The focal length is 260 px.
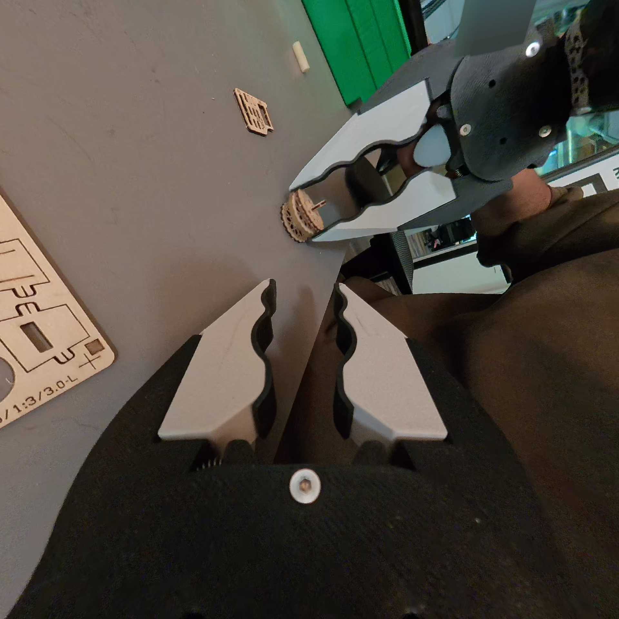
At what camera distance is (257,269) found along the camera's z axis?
0.167 m

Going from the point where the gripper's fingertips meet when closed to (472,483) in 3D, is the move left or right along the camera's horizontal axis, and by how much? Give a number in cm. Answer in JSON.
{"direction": "right", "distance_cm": 3.4}

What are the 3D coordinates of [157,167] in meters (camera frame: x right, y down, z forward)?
(-0.073, -0.068, 0.125)

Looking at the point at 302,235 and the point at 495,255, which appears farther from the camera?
the point at 495,255

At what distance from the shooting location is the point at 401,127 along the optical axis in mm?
162

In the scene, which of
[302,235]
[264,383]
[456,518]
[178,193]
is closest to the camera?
[456,518]

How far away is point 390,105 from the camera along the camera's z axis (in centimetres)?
15.9

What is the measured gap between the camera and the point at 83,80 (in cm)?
10.6

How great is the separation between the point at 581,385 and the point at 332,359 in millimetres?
167

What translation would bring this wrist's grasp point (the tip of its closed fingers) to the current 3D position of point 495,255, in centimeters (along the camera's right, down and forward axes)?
(23.6, -5.4, 17.7)

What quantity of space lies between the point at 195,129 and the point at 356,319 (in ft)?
0.475

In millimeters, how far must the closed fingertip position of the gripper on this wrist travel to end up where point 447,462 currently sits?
111

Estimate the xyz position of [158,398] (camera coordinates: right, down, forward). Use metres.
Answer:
(-0.041, 0.024, 0.071)

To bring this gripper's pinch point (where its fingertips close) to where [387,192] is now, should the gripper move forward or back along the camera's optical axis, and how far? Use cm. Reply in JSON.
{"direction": "forward", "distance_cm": 27.9}

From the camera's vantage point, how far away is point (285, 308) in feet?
0.596

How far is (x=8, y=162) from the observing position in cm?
8.3

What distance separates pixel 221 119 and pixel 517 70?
17.2 centimetres

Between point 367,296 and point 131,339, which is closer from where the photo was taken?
point 131,339

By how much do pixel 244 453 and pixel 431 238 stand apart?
195.83 inches

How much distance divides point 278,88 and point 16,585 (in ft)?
1.093

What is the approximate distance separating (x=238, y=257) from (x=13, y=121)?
0.094 metres

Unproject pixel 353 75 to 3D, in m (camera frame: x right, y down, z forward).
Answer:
(0.065, -0.347, 0.385)

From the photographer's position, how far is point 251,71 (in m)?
0.211

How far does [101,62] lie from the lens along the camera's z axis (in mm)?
113

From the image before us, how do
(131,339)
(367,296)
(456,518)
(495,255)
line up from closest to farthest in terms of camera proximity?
(456,518) < (131,339) < (367,296) < (495,255)

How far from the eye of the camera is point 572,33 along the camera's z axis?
119mm
